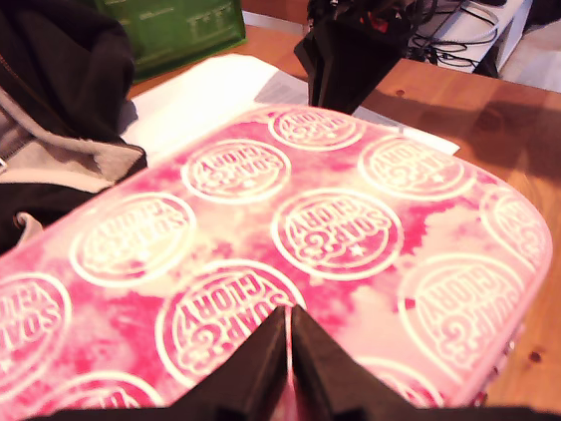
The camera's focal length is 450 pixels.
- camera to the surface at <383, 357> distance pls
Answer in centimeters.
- 15.0 cm
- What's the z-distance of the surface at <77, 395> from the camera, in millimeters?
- 147 mm
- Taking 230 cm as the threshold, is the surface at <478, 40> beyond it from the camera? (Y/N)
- N
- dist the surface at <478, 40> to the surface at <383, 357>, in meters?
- 1.359 m
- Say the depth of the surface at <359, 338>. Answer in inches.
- 6.1 in
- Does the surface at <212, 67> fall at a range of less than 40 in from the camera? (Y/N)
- Y
